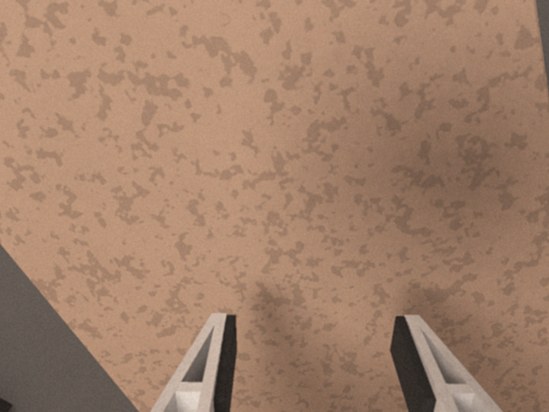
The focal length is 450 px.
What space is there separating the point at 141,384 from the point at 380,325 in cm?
8.7

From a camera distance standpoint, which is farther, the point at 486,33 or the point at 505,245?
the point at 505,245

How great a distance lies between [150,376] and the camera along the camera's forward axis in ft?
0.525

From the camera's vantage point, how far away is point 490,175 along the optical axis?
11.7 cm

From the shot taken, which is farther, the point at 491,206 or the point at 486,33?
the point at 491,206

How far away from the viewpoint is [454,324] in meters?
0.142

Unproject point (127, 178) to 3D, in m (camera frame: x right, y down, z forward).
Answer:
(-0.040, -0.008, 0.123)

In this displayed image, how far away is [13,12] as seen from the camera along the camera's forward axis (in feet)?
0.343

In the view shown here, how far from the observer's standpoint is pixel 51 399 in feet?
0.850

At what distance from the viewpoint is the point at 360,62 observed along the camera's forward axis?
0.346 feet

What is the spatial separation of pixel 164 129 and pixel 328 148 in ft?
0.140

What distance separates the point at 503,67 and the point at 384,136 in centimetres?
3.1

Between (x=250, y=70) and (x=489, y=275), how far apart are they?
91mm

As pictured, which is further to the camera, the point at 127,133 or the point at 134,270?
the point at 134,270

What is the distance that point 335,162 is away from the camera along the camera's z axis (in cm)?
11.8

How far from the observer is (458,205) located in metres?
0.122

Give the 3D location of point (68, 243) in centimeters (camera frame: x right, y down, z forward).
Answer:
(-6.1, 1.1, 13.4)
